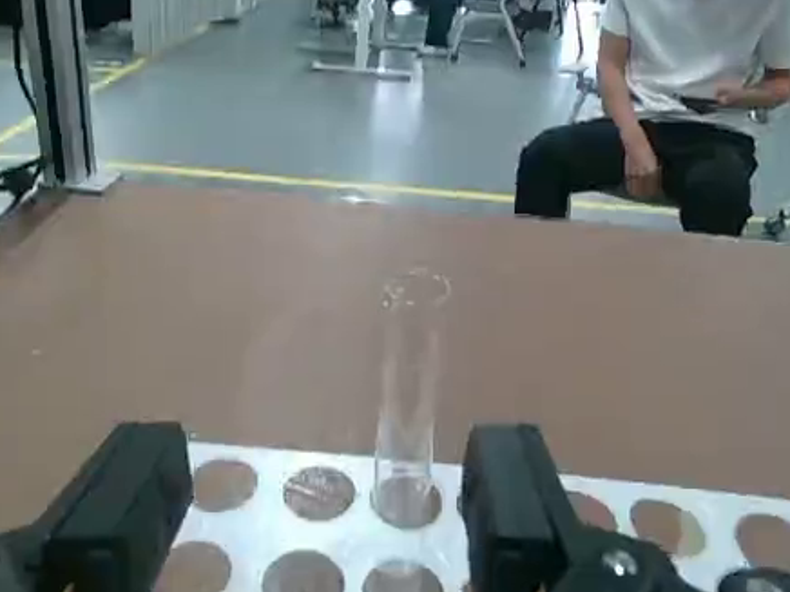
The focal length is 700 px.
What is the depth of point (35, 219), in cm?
61.3
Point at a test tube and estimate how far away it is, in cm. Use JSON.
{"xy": [415, 296], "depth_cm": 18.4}
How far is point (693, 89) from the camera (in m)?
1.614
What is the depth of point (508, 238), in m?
0.638
